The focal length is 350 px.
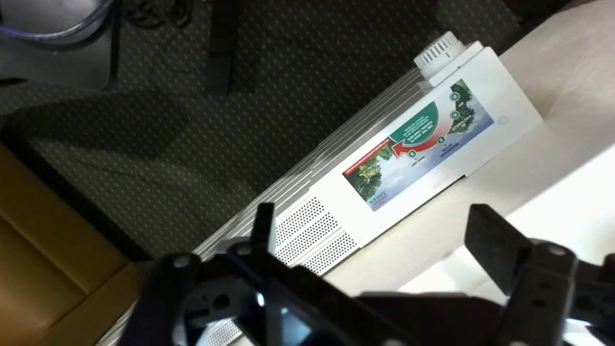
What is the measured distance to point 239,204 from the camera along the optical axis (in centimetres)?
121.0

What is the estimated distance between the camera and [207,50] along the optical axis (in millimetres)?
1078

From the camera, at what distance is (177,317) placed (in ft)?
0.279

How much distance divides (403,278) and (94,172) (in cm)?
117.8

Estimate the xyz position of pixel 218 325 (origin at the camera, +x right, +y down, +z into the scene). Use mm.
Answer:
(-150, 254, 595)

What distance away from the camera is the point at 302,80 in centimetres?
109.4

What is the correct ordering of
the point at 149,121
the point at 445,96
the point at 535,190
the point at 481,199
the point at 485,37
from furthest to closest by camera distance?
the point at 149,121
the point at 485,37
the point at 445,96
the point at 481,199
the point at 535,190

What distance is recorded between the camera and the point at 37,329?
836mm

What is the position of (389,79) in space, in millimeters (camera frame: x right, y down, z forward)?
(251, -295, 1082)

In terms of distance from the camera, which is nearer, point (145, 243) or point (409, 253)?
point (409, 253)

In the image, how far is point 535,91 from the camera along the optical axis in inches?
22.09

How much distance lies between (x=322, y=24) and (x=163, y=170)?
69.6 centimetres

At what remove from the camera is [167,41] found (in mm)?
1081

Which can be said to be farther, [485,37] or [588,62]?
[485,37]

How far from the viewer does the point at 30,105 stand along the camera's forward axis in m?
1.173

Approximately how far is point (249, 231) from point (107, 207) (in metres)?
0.843

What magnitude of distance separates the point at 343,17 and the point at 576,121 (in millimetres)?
792
